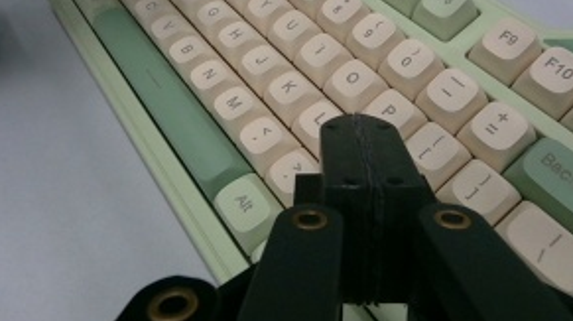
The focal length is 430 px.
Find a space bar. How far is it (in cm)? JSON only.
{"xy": [213, 162], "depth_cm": 14.8}
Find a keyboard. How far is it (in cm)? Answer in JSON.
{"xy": [266, 28], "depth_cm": 17.9}
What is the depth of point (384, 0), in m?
0.175
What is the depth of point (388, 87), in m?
0.155
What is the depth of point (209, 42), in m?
0.186
